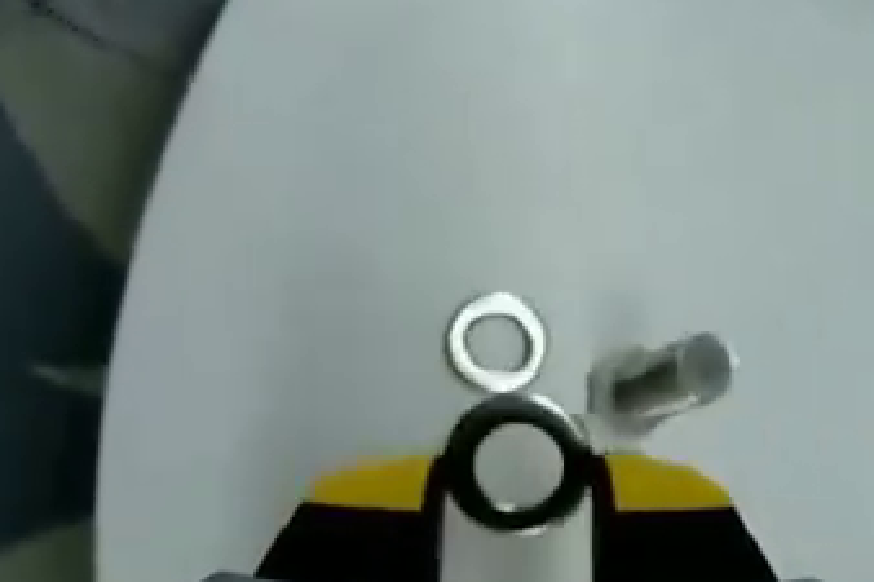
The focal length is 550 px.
To grasp the small washer @ (x=500, y=303), the gripper must open about 3.6 cm.
Measured from the camera, the small washer @ (x=500, y=303) is 19.9 cm away.
